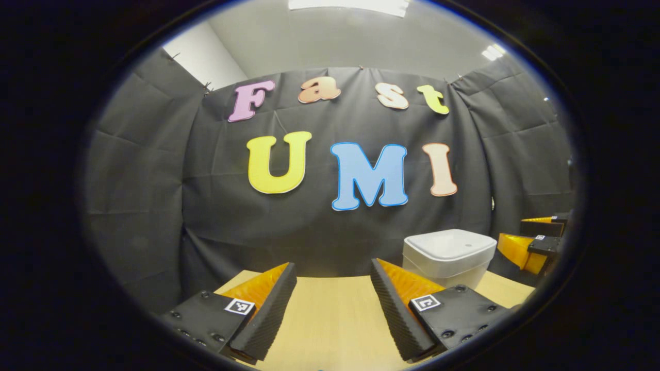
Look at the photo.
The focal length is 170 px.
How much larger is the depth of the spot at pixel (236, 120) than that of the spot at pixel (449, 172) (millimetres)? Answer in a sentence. It's 99 millimeters farther away.
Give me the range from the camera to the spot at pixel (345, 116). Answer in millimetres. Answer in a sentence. I'd say 697 millimeters.
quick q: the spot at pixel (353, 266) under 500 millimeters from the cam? No
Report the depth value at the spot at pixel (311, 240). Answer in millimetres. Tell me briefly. 679 millimeters, roughly.
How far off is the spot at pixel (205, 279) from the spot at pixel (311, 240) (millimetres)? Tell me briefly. Estimated: 786 millimeters.
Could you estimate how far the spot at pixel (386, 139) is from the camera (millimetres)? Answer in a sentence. The camera is 667 millimeters from the spot at pixel (386, 139).
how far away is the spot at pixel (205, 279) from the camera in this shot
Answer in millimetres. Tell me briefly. Roughly 664 millimeters.
